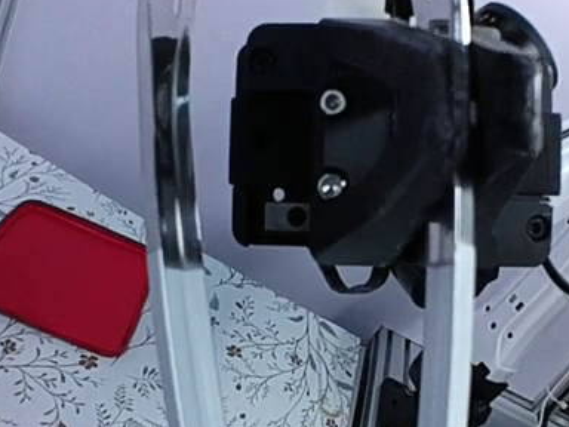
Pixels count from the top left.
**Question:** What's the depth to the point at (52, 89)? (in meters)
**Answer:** The point at (52, 89) is at a depth of 0.694 meters.

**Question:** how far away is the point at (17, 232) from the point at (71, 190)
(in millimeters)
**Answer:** The Euclidean distance from the point at (71, 190) to the point at (17, 232) measures 133 millimeters.

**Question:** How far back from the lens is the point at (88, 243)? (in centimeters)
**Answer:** Measured from the camera, the point at (88, 243) is 56.3 centimeters away.

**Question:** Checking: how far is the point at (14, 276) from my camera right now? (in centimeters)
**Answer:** The z-distance from the camera to the point at (14, 276) is 46.2 centimeters.

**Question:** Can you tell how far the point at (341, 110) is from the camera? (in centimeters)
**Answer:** The z-distance from the camera to the point at (341, 110) is 12.3 centimeters.

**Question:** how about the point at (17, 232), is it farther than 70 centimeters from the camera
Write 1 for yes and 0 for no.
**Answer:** 0

